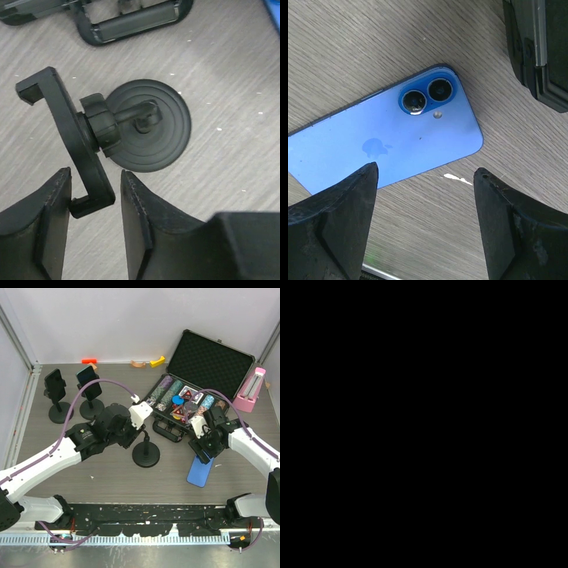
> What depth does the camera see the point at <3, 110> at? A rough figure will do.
~333 mm
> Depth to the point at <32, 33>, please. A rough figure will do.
~333 mm
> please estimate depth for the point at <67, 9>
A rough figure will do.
~314 mm
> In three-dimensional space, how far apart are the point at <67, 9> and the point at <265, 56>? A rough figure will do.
~243 mm
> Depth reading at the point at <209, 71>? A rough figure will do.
~334 mm
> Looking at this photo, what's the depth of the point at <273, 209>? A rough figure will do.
~336 mm
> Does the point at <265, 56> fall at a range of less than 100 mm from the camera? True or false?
false
